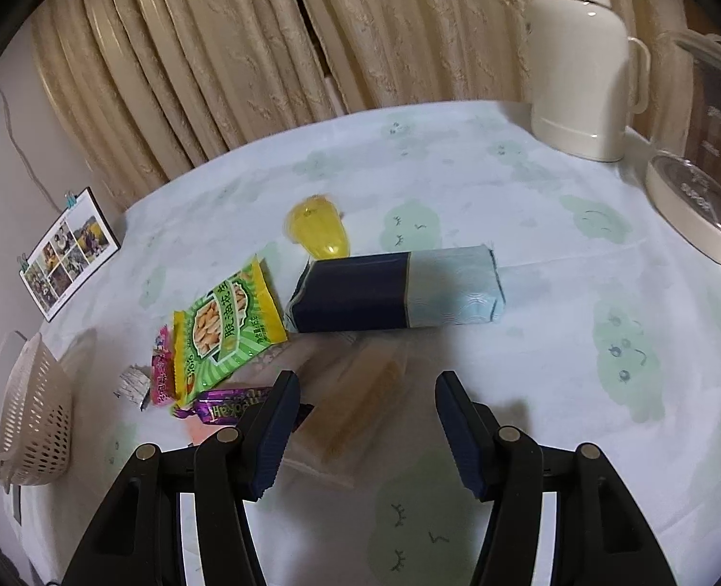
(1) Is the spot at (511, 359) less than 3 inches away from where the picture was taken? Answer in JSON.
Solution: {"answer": false}
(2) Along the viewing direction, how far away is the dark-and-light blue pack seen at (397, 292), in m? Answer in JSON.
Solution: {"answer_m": 0.143}
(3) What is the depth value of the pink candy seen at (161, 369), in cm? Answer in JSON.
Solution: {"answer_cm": 16.4}
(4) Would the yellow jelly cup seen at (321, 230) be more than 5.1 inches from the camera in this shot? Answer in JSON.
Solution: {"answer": true}
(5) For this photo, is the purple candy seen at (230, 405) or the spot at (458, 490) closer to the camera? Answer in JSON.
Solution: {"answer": "spot at (458, 490)"}
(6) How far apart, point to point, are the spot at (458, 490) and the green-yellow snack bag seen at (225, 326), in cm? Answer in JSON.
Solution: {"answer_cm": 16.0}
